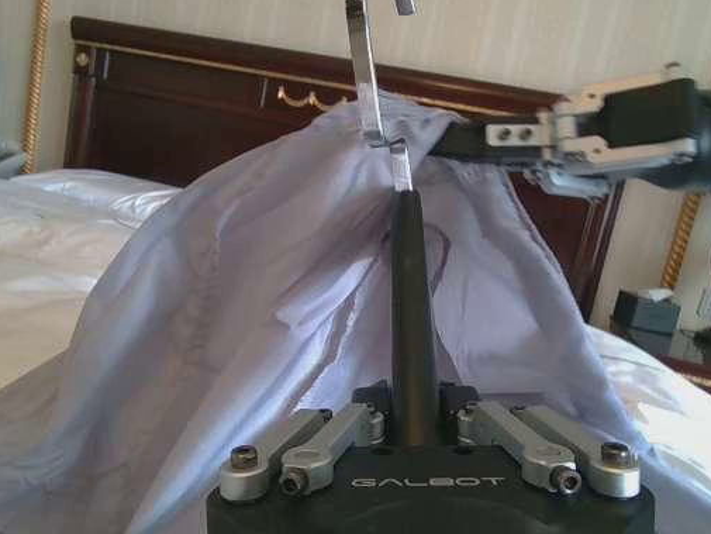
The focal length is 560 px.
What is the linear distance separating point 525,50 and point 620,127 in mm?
1645

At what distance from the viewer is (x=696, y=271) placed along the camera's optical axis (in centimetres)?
161.6

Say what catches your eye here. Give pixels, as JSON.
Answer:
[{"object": "cloth", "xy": [237, 306]}, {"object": "silvery hook", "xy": [362, 44]}]

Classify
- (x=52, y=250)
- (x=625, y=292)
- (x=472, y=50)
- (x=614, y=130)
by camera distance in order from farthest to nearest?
(x=472, y=50) → (x=625, y=292) → (x=52, y=250) → (x=614, y=130)

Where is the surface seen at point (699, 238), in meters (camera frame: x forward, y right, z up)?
(1.607, 1.030, 0.085)

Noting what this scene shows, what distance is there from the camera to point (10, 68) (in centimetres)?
217.9

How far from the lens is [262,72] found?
6.107 ft

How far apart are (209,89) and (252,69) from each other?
0.176 meters

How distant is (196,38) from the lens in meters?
1.905

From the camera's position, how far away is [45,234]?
3.098 ft

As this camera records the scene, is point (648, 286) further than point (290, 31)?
No

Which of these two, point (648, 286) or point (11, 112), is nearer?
point (648, 286)

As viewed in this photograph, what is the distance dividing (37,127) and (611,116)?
94.51 inches

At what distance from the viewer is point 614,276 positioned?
1678 mm

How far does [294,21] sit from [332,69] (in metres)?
0.242

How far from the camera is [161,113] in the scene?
1.984 meters

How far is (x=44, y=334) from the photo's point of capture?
0.616 metres

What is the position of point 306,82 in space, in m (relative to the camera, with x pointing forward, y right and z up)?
(1.830, -0.160, 0.605)
